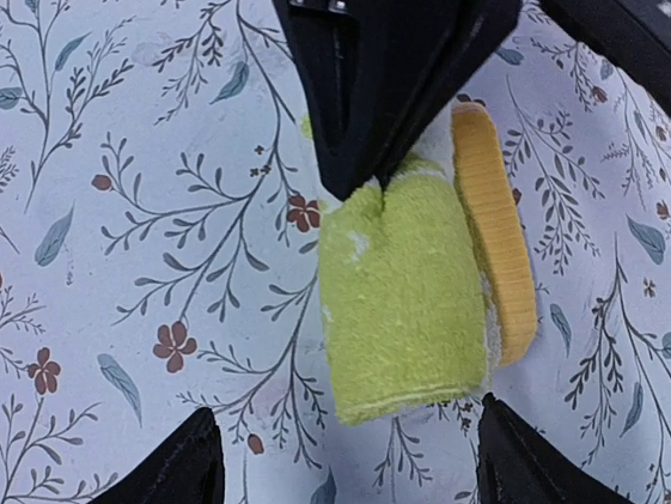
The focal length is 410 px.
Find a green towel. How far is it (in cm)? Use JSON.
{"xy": [406, 316], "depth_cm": 10.0}
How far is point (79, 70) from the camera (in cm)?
17.3
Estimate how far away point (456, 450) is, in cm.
13.9
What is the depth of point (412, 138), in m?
0.119
